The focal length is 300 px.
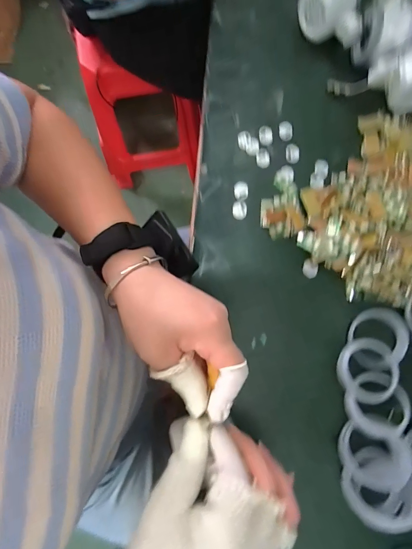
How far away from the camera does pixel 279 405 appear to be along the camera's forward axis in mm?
348

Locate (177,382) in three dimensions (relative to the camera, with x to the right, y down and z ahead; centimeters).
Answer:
(-2.1, 8.2, 22.7)

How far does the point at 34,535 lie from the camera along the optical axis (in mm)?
179

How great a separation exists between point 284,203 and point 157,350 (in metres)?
0.242

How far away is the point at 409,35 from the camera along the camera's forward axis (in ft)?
1.198

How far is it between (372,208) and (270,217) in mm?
124

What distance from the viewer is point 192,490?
0.207 metres

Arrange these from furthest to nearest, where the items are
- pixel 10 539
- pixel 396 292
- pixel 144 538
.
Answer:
pixel 396 292 → pixel 144 538 → pixel 10 539

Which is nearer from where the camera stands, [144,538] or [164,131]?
[144,538]

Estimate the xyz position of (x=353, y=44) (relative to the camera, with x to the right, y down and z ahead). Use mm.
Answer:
(204, -318, 414)

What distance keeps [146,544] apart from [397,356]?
288mm

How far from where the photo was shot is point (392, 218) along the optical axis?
0.351 meters

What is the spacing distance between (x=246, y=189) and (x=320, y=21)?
26.3 cm

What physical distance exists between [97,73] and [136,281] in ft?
2.490

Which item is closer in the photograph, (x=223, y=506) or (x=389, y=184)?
(x=223, y=506)

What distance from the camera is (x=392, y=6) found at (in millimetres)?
363

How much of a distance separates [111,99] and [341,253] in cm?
79.1

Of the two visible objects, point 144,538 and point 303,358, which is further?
point 303,358

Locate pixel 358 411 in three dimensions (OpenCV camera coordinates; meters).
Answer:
(0.157, 0.141, 0.308)

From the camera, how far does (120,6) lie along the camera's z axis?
591 mm

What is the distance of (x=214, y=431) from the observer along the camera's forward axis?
22.9 centimetres

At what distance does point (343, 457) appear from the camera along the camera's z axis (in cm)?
30.3

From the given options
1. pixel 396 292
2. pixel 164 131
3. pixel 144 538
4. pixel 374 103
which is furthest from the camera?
pixel 164 131
